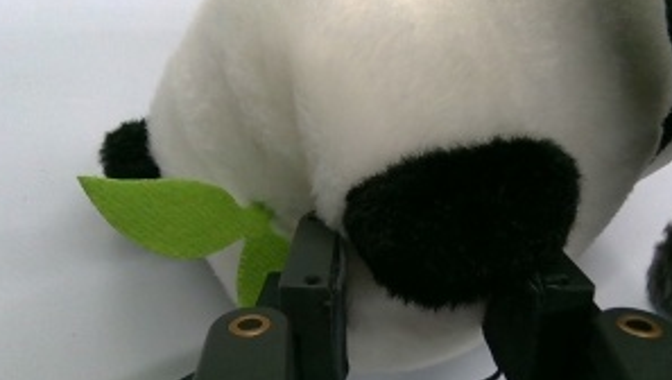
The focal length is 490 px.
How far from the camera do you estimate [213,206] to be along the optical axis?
0.124 meters

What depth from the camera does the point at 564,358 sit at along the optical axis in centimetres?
7.5

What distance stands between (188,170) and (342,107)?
0.207 feet

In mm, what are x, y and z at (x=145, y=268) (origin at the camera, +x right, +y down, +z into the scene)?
(-58, 24, 154)

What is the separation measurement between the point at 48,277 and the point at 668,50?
0.157 meters

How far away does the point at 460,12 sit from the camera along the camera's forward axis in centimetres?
9.9

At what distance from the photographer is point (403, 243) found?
3.43 inches

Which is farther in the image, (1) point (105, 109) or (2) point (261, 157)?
(1) point (105, 109)

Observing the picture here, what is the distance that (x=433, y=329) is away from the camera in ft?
0.327

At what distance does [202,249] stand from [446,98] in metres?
0.078

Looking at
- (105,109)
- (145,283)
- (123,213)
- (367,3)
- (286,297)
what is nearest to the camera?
(286,297)

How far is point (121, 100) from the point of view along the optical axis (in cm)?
19.2

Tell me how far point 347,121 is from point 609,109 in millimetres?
45

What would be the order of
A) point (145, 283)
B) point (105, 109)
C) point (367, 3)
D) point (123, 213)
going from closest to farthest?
1. point (367, 3)
2. point (123, 213)
3. point (145, 283)
4. point (105, 109)

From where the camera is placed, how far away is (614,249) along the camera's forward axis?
25.0 centimetres

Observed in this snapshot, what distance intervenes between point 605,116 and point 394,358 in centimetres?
6.7

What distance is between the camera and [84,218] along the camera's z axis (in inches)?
6.20

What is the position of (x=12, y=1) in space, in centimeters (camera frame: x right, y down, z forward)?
(-12.4, -7.2, 20.3)

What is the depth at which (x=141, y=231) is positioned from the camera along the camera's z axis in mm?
127

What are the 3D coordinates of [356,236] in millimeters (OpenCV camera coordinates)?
(4, 9, 92)

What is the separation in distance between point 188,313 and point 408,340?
0.075 meters

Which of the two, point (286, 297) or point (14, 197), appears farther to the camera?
point (14, 197)
